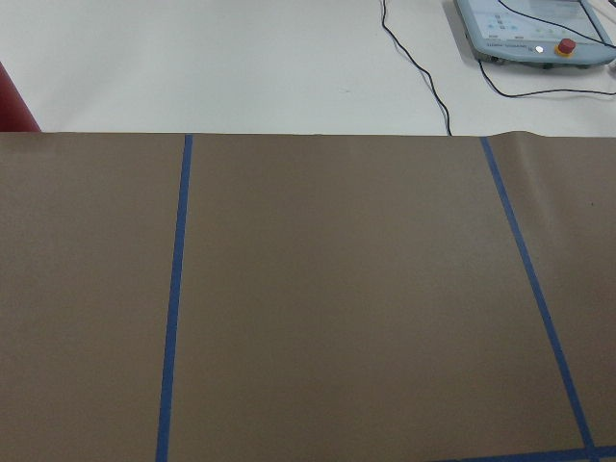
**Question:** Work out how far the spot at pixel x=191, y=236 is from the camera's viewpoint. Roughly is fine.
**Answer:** 0.50 metres.

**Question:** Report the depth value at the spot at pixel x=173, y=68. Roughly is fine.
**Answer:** 0.78 metres.

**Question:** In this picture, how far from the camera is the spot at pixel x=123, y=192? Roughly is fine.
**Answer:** 0.52 metres.

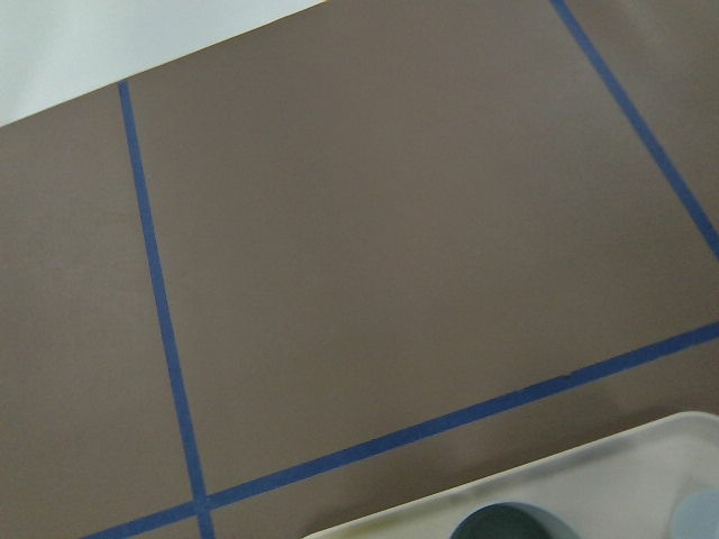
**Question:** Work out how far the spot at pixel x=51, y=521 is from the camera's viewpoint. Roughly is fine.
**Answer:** 0.38 metres.

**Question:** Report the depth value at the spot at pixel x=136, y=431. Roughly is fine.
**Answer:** 0.39 metres.

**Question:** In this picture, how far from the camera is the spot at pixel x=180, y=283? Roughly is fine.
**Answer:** 0.43 metres.

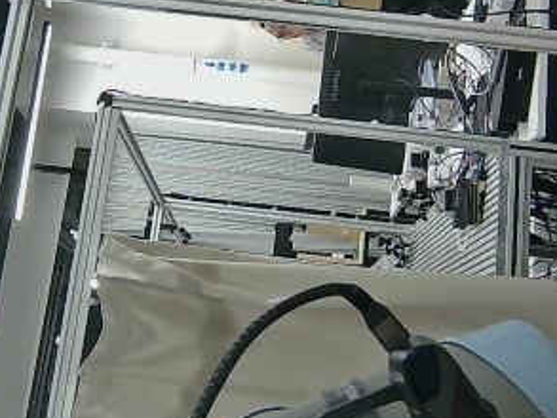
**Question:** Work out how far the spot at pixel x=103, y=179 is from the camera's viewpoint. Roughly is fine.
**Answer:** 2.06 metres.

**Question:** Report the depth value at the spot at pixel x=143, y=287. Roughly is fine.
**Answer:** 1.93 metres.

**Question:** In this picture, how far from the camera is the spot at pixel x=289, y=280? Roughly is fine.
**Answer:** 1.93 metres.

